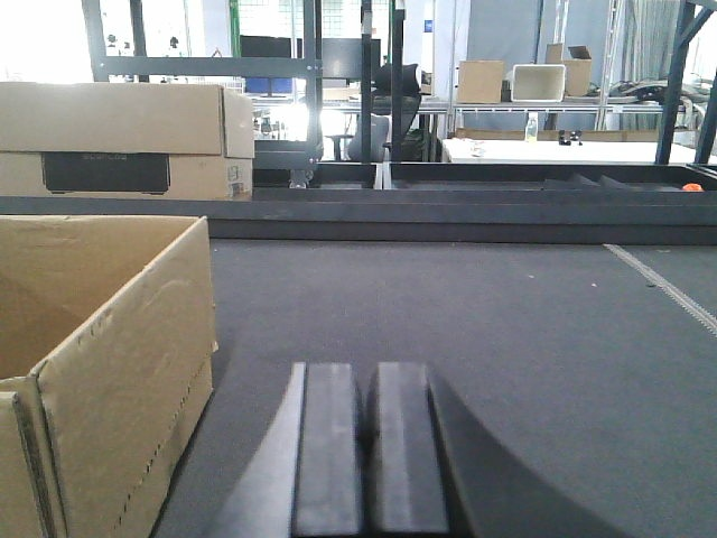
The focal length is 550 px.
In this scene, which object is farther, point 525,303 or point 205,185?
point 205,185

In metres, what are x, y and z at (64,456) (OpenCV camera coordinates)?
(-0.149, 0.104, 0.283)

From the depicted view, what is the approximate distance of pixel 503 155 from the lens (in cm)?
233.3

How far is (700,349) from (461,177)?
137.2 centimetres

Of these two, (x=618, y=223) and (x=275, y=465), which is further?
(x=618, y=223)

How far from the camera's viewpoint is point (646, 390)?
2.013 ft

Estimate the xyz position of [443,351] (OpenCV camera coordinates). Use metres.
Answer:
(0.106, 0.125, 0.692)

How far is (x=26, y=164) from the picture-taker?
110.3cm

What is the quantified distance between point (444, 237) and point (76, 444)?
864 mm

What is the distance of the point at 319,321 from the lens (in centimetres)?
76.7

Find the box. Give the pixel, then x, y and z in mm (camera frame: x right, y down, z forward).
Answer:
(123, 140), at (-439, -207, 1046)

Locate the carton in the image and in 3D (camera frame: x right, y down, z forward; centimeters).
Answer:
(123, 325), at (-14.9, 4.8, 35.5)

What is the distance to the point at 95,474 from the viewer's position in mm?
320

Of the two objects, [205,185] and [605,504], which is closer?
[605,504]

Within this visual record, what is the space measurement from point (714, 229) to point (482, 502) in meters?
1.212

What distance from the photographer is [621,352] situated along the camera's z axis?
27.26 inches

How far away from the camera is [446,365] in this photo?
659mm

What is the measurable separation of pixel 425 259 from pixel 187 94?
1.741 ft

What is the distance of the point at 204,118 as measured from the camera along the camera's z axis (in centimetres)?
103.9
